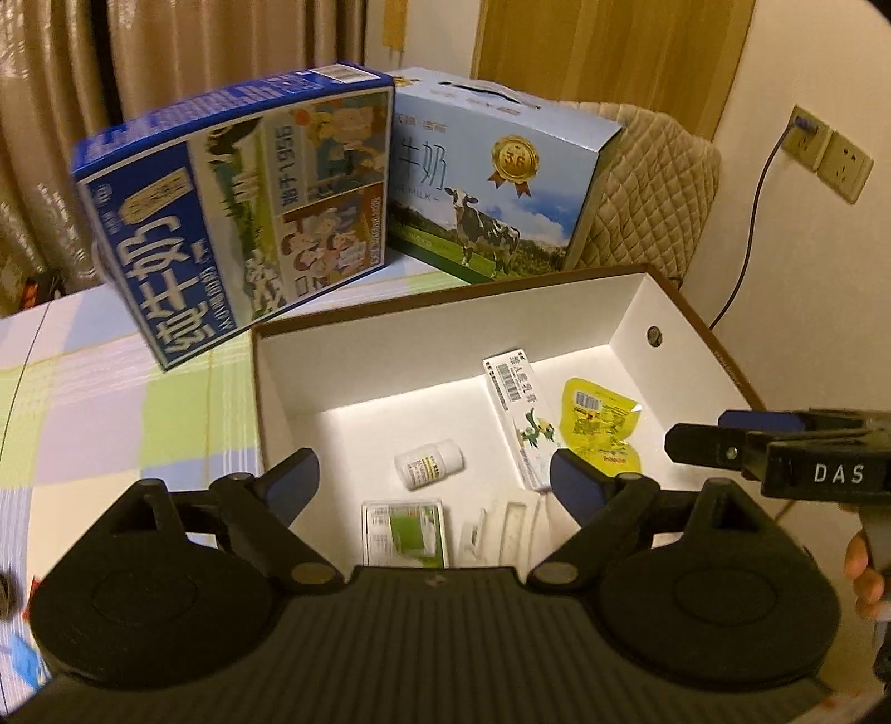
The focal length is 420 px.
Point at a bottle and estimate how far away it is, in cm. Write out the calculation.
Location: (428, 463)
Edges: (423, 445), (436, 480)
Span in the image = √((436 − 423)² + (480 − 445)²) = 37 px
True span ≈ 2.8 cm
Depth = focal length × true span ÷ span in the image = 420 × 2.8 ÷ 37 = 31.8 cm
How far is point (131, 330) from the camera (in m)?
0.38
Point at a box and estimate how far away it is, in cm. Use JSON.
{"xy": [233, 204], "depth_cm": 29.6}
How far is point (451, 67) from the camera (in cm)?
46.7
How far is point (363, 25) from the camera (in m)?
0.88
